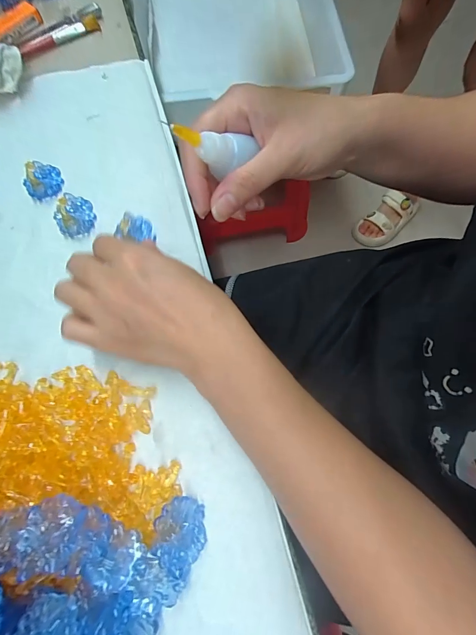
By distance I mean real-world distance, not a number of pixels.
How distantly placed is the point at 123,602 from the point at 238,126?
0.272 meters

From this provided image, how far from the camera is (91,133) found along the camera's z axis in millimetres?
298

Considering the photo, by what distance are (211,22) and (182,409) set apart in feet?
3.023

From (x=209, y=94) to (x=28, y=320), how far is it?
432 mm

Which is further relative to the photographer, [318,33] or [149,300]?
[318,33]

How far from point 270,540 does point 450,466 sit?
0.389ft

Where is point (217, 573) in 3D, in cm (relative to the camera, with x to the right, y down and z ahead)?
(-1.2, 15.3, 19.4)

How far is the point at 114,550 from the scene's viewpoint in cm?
18.4

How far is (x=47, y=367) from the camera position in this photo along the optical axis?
0.233 meters

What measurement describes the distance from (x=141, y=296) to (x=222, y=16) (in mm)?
890

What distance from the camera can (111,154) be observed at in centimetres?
29.1

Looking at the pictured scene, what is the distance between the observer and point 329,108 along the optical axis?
18.8 cm

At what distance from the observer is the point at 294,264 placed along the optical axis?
16.18 inches

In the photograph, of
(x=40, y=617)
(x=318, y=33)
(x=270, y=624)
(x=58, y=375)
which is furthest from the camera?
(x=318, y=33)

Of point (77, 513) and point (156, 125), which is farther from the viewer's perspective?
point (156, 125)

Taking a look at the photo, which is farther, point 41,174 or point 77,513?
point 41,174

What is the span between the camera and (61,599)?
169 mm

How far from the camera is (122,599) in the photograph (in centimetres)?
17.8

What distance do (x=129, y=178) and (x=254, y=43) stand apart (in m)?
0.737

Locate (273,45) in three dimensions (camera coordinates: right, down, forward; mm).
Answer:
(84, -645, 769)

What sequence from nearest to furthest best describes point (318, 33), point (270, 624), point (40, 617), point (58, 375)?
point (40, 617), point (270, 624), point (58, 375), point (318, 33)

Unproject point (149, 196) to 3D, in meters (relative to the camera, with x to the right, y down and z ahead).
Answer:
(-0.075, -0.102, 0.274)

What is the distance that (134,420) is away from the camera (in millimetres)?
214
